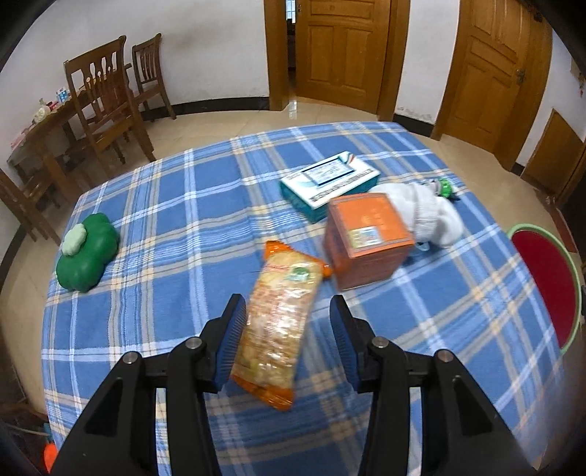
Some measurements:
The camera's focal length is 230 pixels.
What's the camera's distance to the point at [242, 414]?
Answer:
10.8 centimetres
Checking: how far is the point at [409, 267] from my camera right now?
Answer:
16.4 centimetres
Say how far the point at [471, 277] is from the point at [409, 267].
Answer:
6.9 centimetres
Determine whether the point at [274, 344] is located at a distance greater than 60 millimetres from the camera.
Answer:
yes
